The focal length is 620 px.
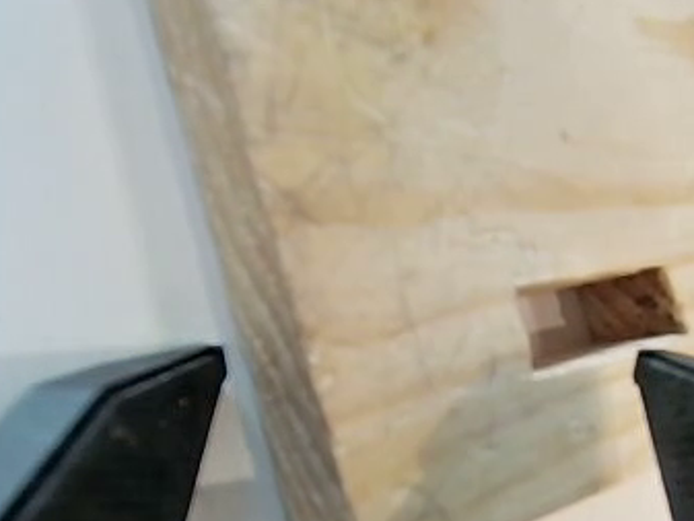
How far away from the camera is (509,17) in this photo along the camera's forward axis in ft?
0.409

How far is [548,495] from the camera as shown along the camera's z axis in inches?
3.67

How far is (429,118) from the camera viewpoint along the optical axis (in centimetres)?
10.8

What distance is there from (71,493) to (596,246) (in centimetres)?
9.2

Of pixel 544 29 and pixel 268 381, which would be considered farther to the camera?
pixel 544 29

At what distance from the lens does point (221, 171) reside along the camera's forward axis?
10.3 centimetres

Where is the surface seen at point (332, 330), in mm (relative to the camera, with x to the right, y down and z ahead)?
(-2, 10, 87)

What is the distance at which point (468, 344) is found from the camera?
94 mm

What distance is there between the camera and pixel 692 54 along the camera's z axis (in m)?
0.144

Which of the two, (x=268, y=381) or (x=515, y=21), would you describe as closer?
(x=268, y=381)

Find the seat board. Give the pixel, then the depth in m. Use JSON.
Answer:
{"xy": [567, 134], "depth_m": 0.120}

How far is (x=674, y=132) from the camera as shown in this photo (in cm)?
13.2

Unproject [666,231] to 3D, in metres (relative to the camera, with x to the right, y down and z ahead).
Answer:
(0.063, -0.006, 0.120)

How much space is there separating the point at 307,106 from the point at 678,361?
0.066m

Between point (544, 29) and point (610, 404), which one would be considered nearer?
point (610, 404)

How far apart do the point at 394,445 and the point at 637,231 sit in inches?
2.60

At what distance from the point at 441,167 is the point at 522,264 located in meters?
0.021

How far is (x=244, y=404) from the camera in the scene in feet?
0.350
